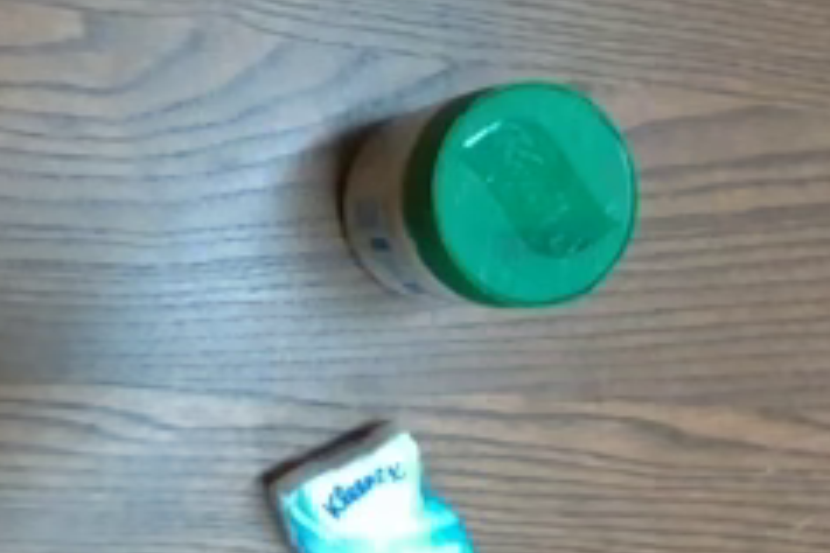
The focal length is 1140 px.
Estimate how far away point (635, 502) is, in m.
0.430
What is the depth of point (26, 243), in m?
0.369
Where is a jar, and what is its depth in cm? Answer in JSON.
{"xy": [495, 180], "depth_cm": 32.1}
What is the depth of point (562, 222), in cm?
32.8
